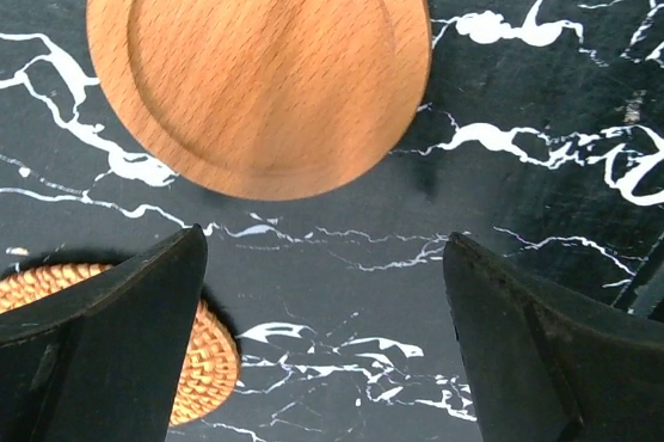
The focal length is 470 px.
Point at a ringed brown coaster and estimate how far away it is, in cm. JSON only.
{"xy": [258, 22], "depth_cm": 11.8}
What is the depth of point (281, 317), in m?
0.19
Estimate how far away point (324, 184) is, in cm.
14.5
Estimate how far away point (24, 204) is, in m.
0.16
